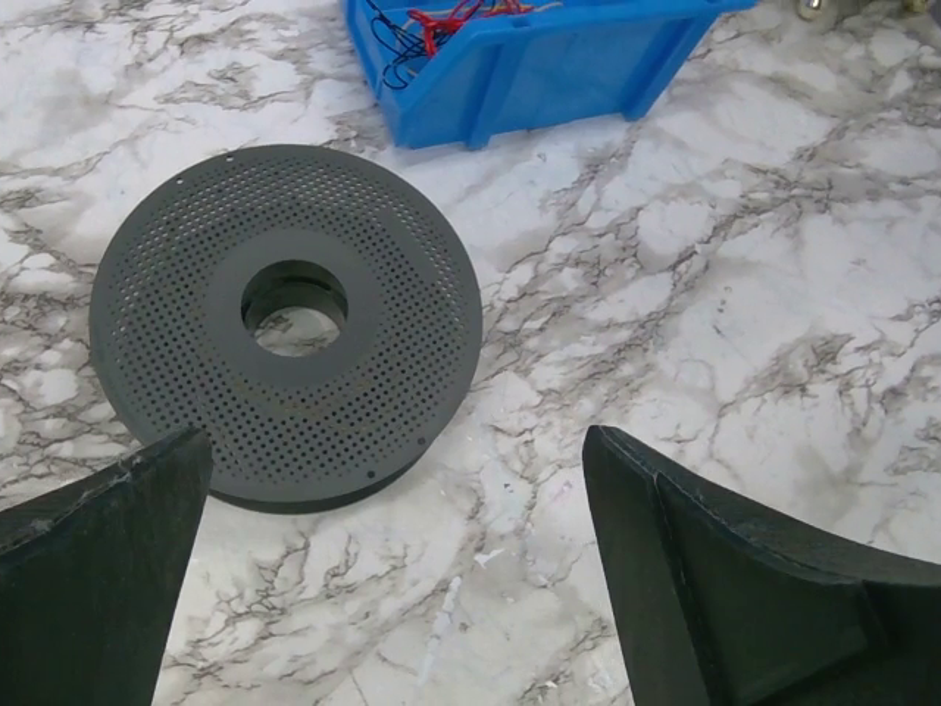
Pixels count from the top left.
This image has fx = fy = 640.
Which side of the fingers is the black perforated spool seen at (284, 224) on, and how far over in millimetres?
Answer:
Left 70mm.
Please estimate the fingertips' distance from the blue bin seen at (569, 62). In millimetres, please.
Answer:
About 354mm.
Find the depth of the black perforated spool. In millimetres, please.
Answer:
About 343mm.
